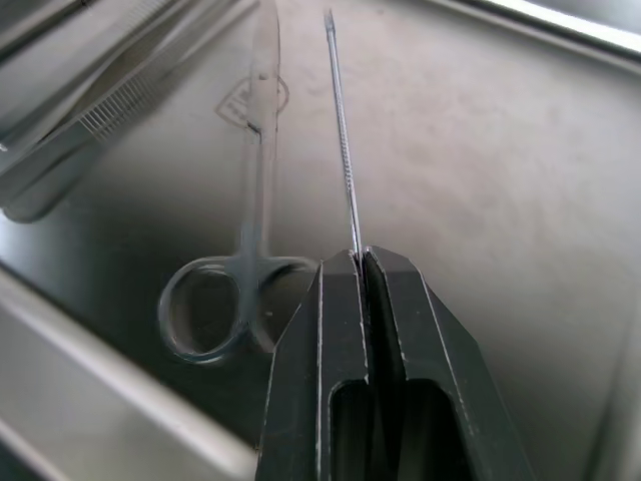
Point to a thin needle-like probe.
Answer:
(343, 131)

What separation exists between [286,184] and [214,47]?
0.226 feet

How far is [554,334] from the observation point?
0.10 meters

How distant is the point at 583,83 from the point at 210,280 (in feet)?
0.47

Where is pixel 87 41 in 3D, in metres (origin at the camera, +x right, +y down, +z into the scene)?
(-0.089, -0.075, 0.150)

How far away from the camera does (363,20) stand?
0.500 ft

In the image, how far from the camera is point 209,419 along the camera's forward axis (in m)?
0.09

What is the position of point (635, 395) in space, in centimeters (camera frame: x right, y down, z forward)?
(7.8, 3.9, 9.6)

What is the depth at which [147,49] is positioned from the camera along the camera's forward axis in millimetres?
148

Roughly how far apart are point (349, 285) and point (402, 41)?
0.11 meters

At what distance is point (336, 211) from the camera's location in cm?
11.7

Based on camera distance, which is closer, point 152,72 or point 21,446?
point 21,446

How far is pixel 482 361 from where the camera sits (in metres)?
0.06

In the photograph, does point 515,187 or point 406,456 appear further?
point 515,187

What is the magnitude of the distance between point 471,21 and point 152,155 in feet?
0.43

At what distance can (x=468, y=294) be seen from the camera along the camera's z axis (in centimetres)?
10.9

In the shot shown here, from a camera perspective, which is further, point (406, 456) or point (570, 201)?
point (570, 201)

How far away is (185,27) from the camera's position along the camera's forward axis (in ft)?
0.50
